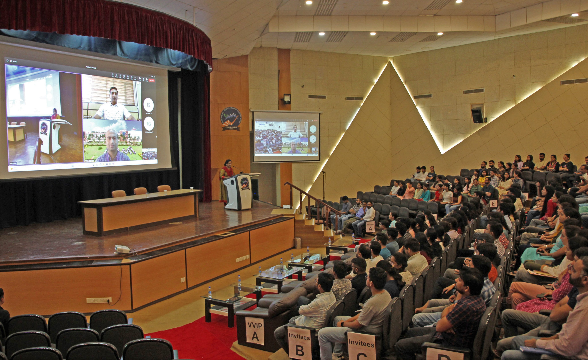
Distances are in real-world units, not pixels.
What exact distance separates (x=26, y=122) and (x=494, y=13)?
10475 millimetres

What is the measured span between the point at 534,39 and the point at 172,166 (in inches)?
393

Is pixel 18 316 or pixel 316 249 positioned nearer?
pixel 18 316

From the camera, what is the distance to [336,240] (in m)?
8.21

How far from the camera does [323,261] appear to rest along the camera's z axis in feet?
21.3

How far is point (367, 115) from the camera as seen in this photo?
44.3ft

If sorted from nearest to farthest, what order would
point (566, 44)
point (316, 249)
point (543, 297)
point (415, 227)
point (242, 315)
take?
point (543, 297) < point (242, 315) < point (415, 227) < point (316, 249) < point (566, 44)

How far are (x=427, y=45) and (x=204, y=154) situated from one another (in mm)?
7267

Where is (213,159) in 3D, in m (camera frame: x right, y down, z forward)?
(-2.19, -0.56, 11.21)

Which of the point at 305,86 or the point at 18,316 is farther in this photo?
the point at 305,86

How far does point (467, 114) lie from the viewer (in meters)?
12.3

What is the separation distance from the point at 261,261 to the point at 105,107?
400 cm

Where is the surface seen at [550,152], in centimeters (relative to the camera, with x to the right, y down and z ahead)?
(674, -73, 1081)

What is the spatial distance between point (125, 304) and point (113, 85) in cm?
423

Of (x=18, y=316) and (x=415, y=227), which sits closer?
(x=18, y=316)

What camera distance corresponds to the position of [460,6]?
9.70m

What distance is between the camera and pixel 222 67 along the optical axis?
11.3 meters

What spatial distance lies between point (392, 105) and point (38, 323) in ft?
40.8

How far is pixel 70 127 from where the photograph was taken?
7.00m

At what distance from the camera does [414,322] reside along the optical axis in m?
3.40

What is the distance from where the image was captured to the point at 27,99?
6.44m

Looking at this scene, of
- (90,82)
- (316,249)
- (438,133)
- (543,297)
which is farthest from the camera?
(438,133)

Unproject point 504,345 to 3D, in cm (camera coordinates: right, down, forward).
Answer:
(146, 115, 285)
